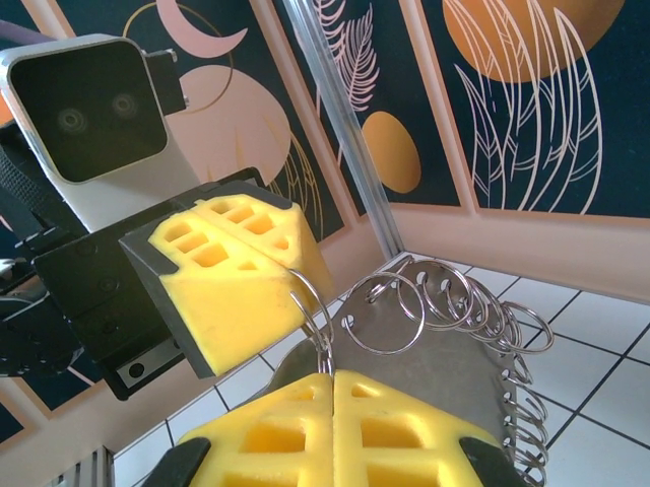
> What's the distance to the surface at (406, 110) from the camera position?
72.6 cm.
> I'd like to know the distance between the surface at (84, 140) and the surface at (406, 110).
66.9 cm.
> The surface at (443, 223) from the surface at (598, 397), distance?
43.2 cm.
> the camera and the surface at (565, 234) more than 50 cm apart? True or false?
True.
